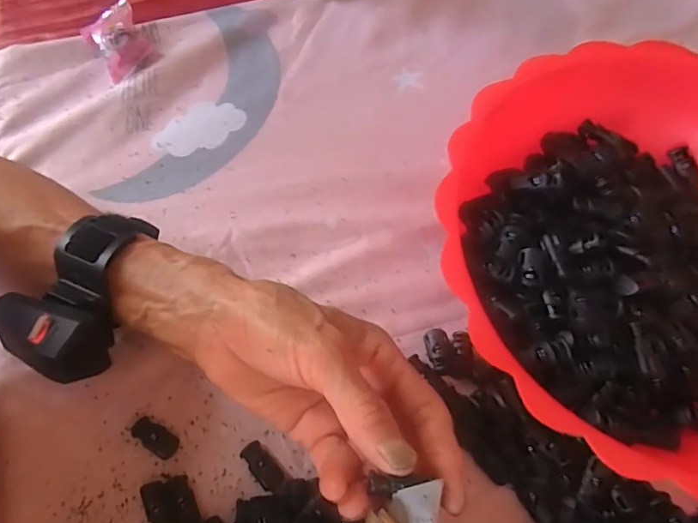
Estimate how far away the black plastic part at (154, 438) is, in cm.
28.9
